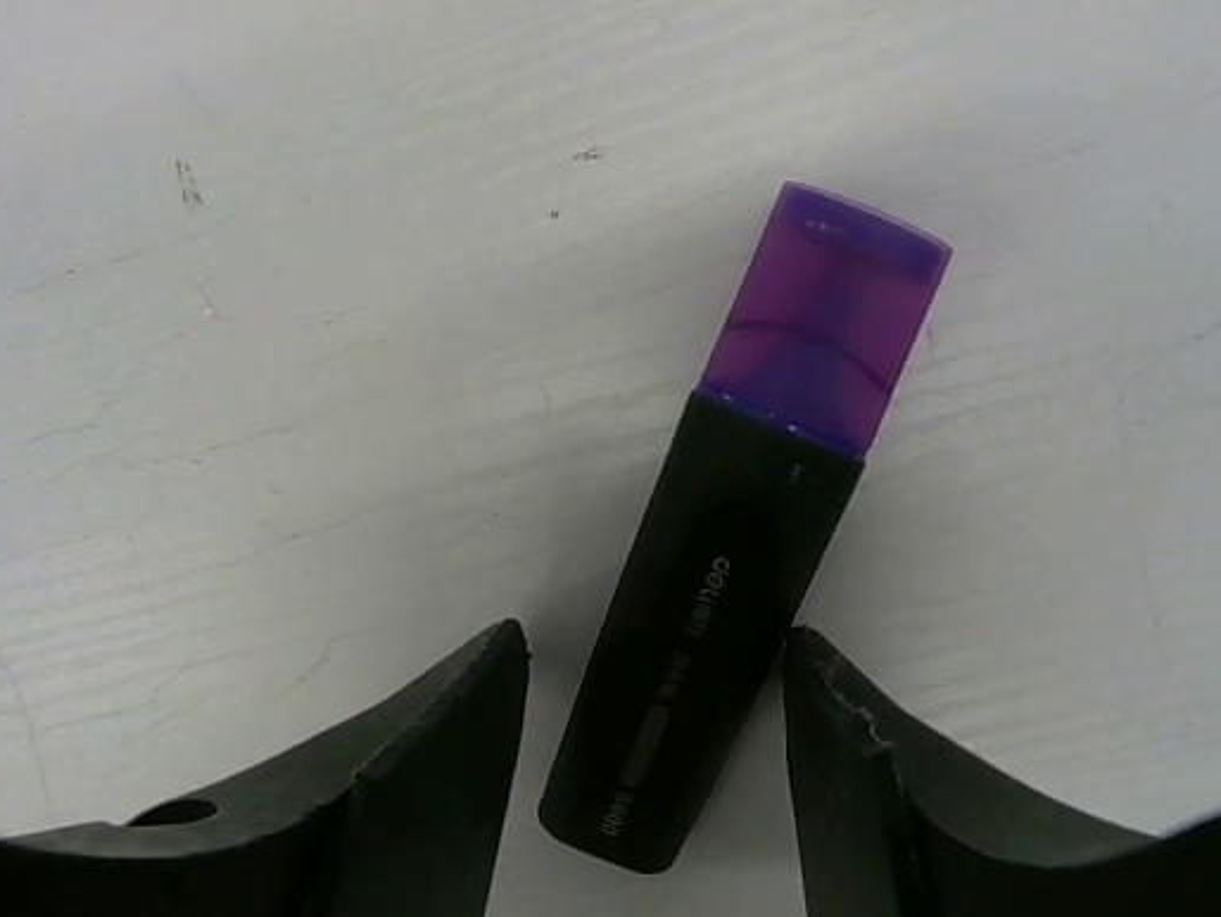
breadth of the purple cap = 2.5 cm
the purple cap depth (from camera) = 12.7 cm
